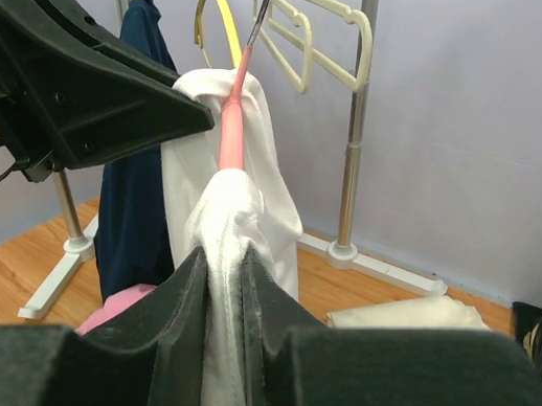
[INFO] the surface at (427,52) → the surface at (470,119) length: 123mm.
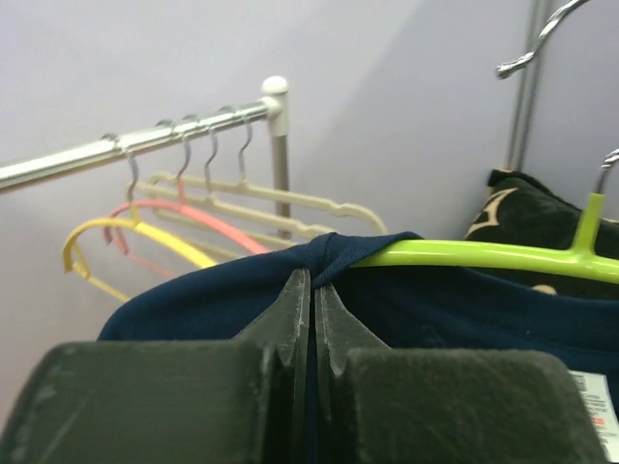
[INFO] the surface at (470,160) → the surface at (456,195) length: 79mm.
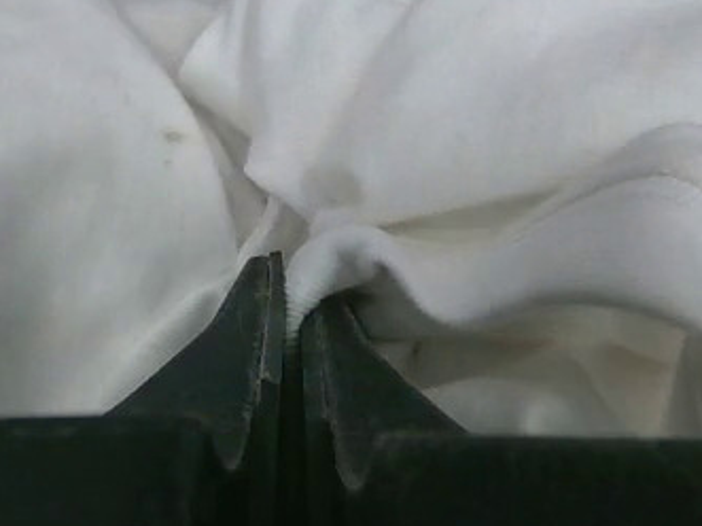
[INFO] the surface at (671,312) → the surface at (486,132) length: 37mm.
